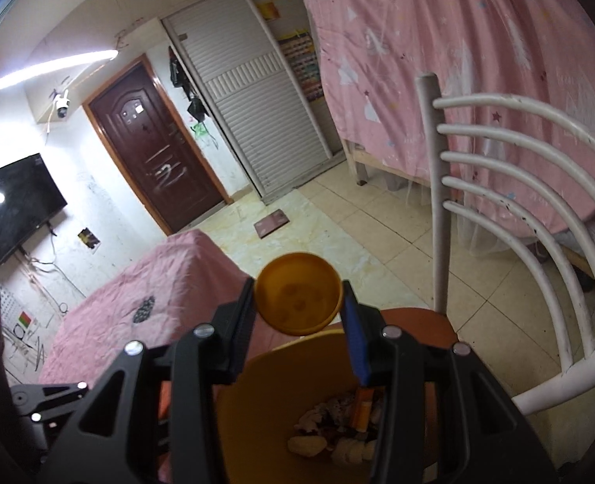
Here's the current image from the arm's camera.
depth check: pixel [160, 83] vs pixel [119, 312], which is farther
Return JSON.
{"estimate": "pixel [160, 83]"}

depth check: pixel [237, 261] vs pixel [437, 353], which is farther
Return JSON.
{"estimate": "pixel [237, 261]"}

depth check: pixel [148, 76] vs pixel [446, 146], which is farther
Return JSON.
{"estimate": "pixel [148, 76]"}

If I'm looking through this camera, how far away is pixel [220, 174], in metres? Return JSON.
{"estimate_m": 2.48}

